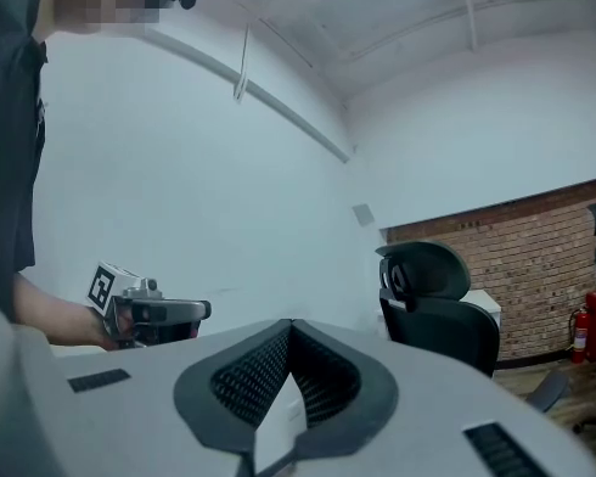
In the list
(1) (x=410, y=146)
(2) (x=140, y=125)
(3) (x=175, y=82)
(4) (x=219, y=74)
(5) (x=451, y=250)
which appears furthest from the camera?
(1) (x=410, y=146)

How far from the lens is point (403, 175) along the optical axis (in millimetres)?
1621

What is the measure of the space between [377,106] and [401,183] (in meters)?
1.042

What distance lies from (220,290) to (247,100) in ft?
3.516

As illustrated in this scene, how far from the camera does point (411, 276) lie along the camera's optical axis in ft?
1.525

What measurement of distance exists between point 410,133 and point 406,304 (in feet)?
6.227

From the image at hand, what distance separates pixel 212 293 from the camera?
2.086ft

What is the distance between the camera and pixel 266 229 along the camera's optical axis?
0.894m

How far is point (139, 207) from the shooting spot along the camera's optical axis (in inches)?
19.43

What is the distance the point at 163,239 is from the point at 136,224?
10.1cm

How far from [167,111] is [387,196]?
185.1cm

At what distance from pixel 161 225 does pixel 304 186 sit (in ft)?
2.926

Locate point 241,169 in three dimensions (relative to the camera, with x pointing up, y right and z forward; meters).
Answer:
(0.333, -0.275, 0.838)

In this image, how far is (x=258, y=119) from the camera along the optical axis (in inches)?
38.58

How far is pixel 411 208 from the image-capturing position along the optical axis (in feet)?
5.120

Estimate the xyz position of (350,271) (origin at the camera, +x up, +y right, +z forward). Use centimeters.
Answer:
(-27.5, 43.4, 146.7)

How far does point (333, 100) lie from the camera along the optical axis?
1874 millimetres

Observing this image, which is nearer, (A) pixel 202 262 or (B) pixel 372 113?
(A) pixel 202 262

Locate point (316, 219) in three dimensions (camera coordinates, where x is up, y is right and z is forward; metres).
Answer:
(0.128, 0.128, 1.233)

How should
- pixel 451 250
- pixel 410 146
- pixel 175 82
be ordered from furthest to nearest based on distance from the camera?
pixel 410 146
pixel 175 82
pixel 451 250

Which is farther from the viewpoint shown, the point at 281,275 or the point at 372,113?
the point at 372,113

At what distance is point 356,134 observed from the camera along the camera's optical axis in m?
1.976

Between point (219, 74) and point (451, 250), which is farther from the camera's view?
point (219, 74)
